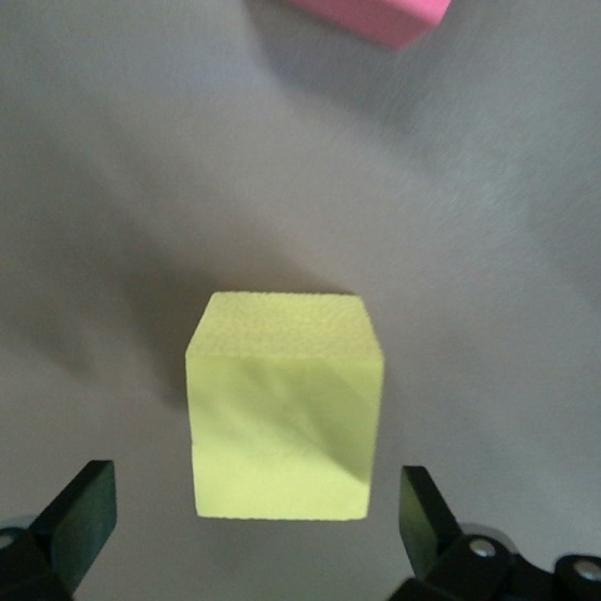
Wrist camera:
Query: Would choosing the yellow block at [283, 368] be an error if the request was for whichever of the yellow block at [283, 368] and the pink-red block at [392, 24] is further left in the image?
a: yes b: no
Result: b
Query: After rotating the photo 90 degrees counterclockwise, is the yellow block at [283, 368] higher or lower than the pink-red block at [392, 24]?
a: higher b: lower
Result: b
